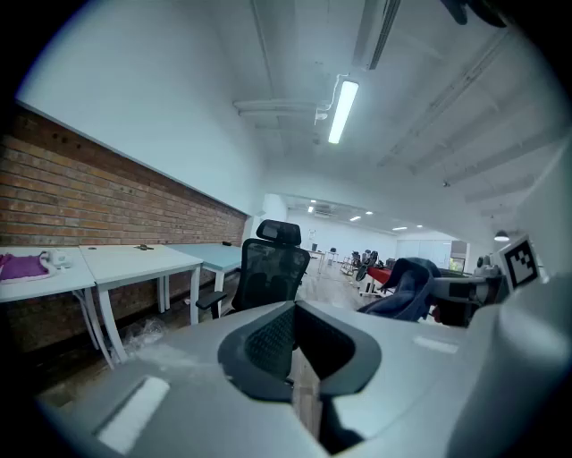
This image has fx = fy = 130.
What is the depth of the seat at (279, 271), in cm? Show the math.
Actual size ≈ 44.4 cm
Edges: (241, 264), (302, 276)
Size in the image = √((302 − 241)² + (276 − 264)²) = 62 px
Depth = focal length × actual size ÷ size in the image = 130 × 44.4 ÷ 62 = 93.1 cm
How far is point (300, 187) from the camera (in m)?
3.064
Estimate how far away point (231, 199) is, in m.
2.091
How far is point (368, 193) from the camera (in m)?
2.913
